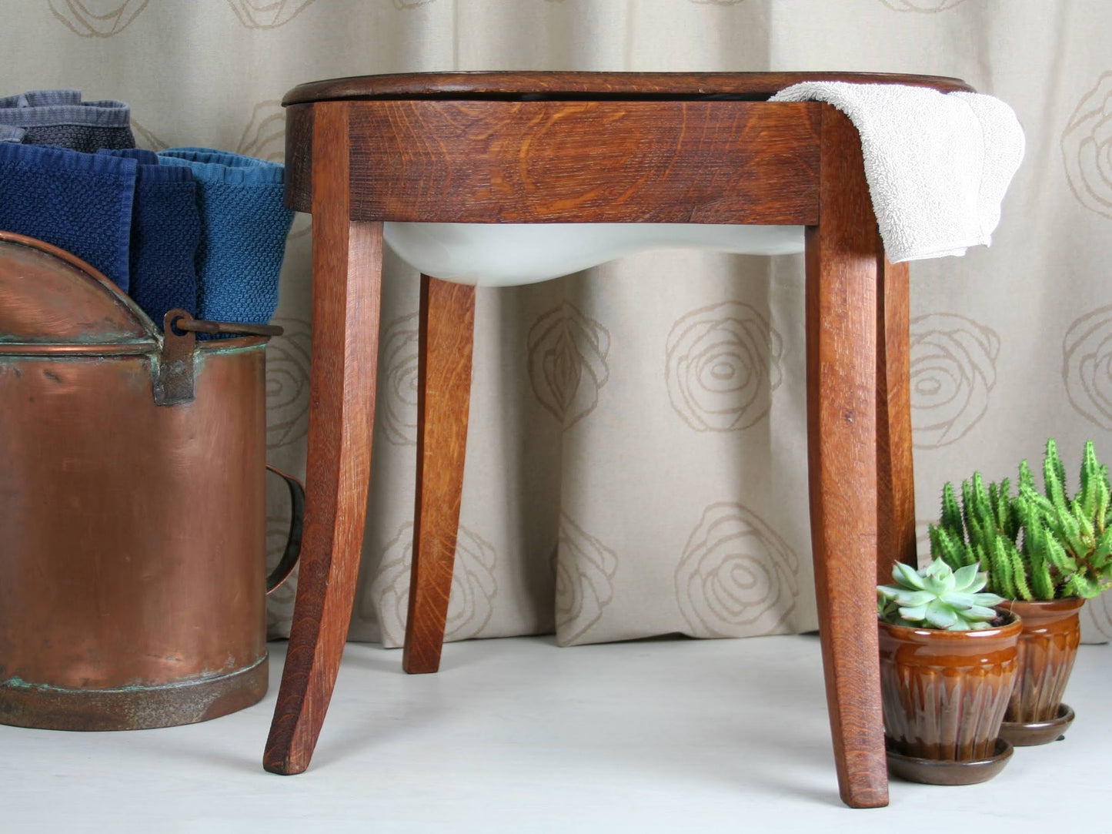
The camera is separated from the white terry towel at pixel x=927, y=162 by 109 centimeters.
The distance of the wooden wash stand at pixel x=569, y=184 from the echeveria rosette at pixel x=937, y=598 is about 36 centimeters.
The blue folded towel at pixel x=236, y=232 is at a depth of 130 centimeters.
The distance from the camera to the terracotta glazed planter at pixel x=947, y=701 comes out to 117 centimeters.
